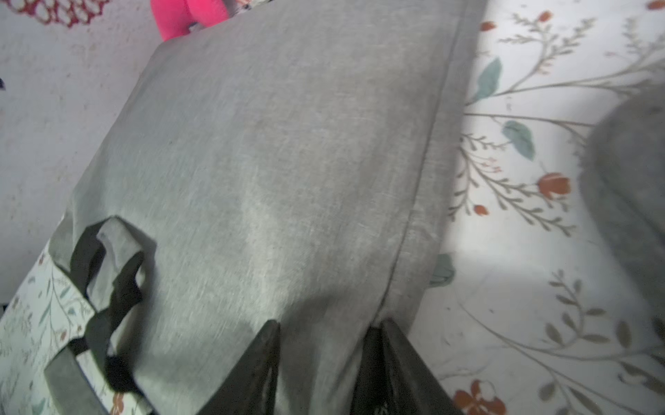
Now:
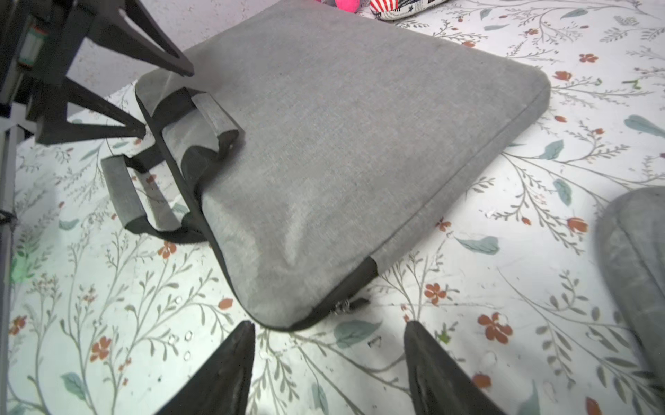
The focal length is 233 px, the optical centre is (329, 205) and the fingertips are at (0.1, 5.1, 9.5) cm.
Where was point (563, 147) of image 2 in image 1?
[501, 68]
